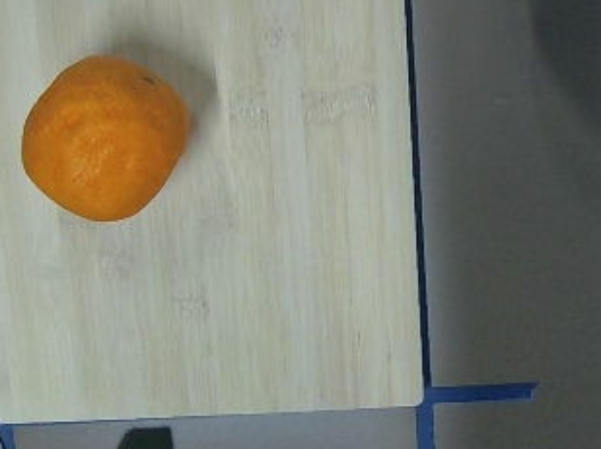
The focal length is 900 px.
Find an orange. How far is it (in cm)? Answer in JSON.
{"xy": [107, 140], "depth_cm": 41.0}
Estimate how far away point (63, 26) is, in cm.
46.2
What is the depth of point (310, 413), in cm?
50.7
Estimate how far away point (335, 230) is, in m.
0.48
